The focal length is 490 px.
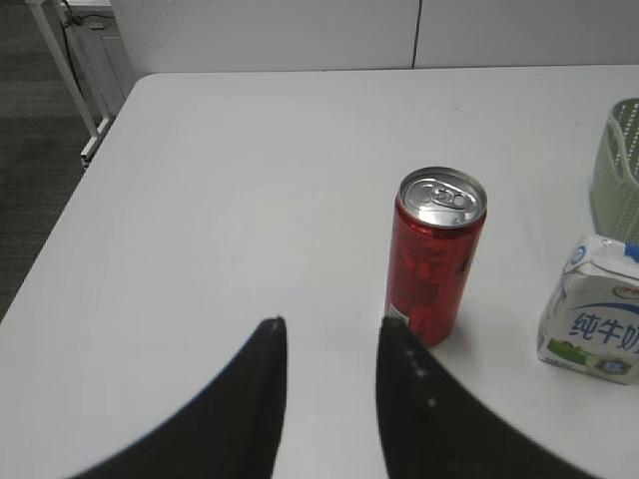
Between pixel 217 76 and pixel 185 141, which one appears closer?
pixel 185 141

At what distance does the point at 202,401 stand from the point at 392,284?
0.306m

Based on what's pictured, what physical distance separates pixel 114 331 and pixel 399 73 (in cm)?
51.1

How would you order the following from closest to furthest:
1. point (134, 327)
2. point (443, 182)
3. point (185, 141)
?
point (443, 182) < point (134, 327) < point (185, 141)

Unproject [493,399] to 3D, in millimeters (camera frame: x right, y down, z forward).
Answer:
(127, 129, 366)

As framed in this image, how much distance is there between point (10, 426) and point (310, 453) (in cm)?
21.1

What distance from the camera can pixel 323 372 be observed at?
37.7 cm

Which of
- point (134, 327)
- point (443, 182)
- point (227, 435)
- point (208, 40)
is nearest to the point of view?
point (227, 435)

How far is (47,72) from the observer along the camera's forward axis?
203.7 cm

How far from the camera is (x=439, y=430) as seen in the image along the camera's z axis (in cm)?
7.2

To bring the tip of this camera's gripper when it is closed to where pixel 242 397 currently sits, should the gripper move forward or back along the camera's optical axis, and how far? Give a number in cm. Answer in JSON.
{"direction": "back", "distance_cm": 3.8}

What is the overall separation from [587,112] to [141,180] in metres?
0.558

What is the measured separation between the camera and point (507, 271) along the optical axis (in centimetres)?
45.1

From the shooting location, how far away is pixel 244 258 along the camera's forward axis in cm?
45.4

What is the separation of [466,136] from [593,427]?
1.156 ft

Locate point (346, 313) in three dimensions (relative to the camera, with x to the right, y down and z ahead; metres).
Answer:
(0.021, 0.075, 0.415)

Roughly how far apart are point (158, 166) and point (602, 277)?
1.450 feet

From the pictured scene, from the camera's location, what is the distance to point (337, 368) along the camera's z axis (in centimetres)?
37.9

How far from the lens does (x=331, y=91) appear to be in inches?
26.14

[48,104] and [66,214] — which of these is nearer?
[66,214]

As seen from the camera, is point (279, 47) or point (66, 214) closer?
point (66, 214)

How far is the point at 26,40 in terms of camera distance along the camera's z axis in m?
2.224

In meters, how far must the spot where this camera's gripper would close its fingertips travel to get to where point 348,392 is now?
0.263

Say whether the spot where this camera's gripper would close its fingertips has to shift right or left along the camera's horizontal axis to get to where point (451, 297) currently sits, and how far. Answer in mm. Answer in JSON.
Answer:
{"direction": "right", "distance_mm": 94}

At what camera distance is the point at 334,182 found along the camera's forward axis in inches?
20.98

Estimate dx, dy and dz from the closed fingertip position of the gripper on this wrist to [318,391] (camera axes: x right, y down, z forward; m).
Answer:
(-0.006, 0.091, 0.246)

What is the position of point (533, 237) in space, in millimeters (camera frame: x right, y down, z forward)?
(207, 11, 483)
